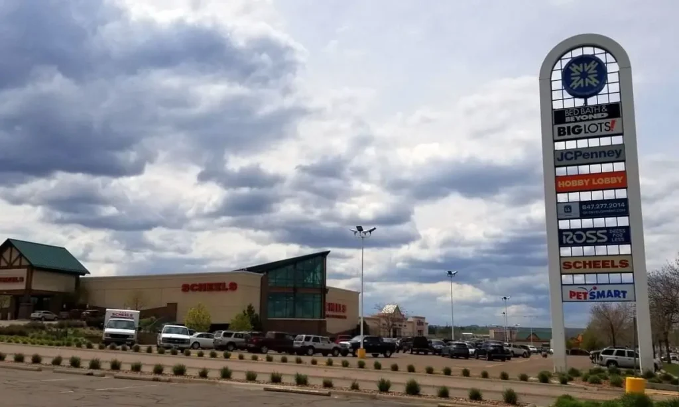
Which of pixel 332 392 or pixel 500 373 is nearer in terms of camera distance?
pixel 332 392

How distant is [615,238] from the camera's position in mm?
35312

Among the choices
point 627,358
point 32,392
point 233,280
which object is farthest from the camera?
point 233,280

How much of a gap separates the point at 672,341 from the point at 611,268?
49659 mm

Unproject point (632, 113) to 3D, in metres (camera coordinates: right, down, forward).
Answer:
(16.28, -4.99, 35.97)

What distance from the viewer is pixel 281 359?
1478 inches

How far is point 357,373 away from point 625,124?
66.9 ft

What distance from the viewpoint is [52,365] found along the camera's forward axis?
24.8 meters

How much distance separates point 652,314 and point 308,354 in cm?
2911

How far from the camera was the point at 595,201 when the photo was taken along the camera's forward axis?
3600cm

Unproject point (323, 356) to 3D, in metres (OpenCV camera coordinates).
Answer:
(-1.20, 11.38, 48.06)

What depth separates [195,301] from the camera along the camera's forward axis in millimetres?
79375

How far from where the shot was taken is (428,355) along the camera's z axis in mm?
61312

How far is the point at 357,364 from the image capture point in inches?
1459

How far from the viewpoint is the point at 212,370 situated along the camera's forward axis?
85.7ft

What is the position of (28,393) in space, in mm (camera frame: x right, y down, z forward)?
(-7572, 4631, 15797)

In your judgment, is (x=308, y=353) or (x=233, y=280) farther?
(x=233, y=280)

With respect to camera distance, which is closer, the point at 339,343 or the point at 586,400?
the point at 586,400

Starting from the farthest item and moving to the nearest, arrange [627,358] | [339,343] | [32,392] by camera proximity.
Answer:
1. [339,343]
2. [627,358]
3. [32,392]

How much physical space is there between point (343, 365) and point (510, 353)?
29008 millimetres

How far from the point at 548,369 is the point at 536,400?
23.7 meters

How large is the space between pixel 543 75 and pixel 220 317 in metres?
51.7

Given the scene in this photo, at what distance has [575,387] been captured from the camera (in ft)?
88.7
